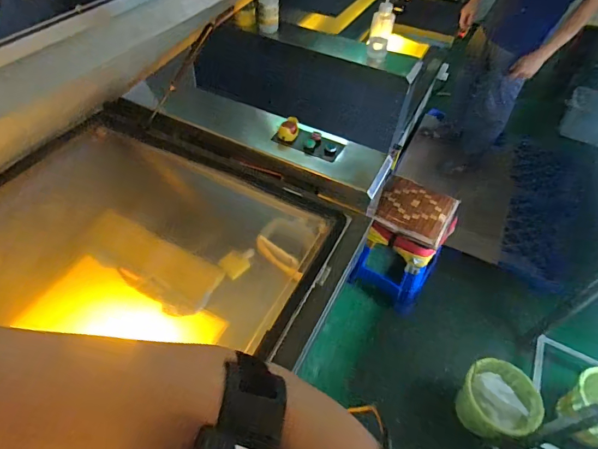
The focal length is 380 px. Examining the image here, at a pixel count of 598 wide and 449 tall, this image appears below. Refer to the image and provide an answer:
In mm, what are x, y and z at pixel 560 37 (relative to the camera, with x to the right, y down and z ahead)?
(1143, -819, 1693)

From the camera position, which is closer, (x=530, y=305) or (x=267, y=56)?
(x=267, y=56)

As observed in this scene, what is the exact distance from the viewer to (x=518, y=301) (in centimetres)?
199.7

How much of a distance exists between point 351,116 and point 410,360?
1.165m

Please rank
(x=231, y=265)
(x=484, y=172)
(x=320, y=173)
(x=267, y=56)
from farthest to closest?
1. (x=484, y=172)
2. (x=267, y=56)
3. (x=231, y=265)
4. (x=320, y=173)

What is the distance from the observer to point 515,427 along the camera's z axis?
4.960ft

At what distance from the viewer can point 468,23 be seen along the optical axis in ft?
6.691

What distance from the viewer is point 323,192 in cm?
101.2

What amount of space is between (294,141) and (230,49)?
2.681 feet

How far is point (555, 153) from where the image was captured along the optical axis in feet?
7.293

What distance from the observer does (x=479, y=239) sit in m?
2.501

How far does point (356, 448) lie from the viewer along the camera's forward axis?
0.225 m

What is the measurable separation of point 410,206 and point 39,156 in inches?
52.27

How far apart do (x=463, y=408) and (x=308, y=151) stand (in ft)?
4.210

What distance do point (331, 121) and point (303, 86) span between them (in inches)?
7.66

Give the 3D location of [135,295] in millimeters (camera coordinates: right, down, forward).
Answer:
(-434, 188, 1012)

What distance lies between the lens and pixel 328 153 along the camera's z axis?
1.003m

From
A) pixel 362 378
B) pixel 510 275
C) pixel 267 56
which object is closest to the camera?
pixel 267 56

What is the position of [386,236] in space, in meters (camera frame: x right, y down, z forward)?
(0.385, 0.050, 1.713)

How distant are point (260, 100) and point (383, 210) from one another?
75.1 centimetres

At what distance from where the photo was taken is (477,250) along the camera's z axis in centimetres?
249.8

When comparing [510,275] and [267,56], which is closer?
[267,56]

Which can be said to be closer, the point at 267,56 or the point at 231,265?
the point at 231,265
